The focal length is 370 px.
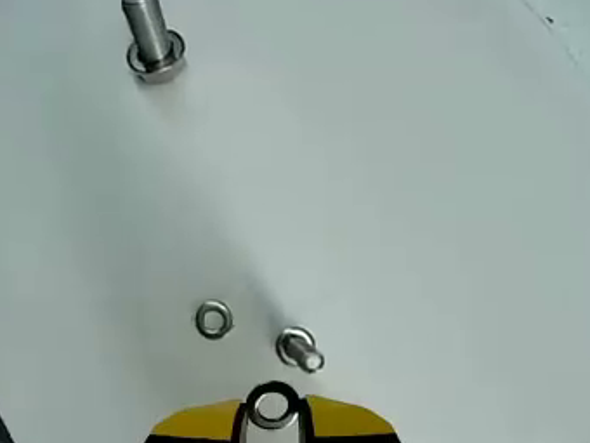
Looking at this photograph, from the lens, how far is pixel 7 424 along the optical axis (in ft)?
0.487

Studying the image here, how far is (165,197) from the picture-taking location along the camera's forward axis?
0.194m

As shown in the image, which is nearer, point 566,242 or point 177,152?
point 177,152

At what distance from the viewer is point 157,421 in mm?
166

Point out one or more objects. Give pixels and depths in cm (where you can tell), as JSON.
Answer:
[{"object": "small steel washer", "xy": [271, 407]}, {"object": "loose washer", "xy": [214, 322], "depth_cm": 18.2}, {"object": "larger threaded stud", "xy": [146, 33], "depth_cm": 17.0}]

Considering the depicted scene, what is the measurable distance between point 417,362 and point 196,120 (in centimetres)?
18.9

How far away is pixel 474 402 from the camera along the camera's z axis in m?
0.189

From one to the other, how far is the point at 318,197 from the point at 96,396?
0.169 m

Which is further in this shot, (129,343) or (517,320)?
(517,320)

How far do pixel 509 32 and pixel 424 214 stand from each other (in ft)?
0.718

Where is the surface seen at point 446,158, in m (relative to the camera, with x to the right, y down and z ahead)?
(0.098, -0.041, 0.221)

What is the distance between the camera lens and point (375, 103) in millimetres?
223

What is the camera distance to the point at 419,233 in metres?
0.207

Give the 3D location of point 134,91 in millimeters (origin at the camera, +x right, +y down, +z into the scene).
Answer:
(-99, -84, 206)

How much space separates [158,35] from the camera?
6.96 inches

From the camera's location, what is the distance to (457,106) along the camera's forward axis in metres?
0.232

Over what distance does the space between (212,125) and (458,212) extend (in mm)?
158
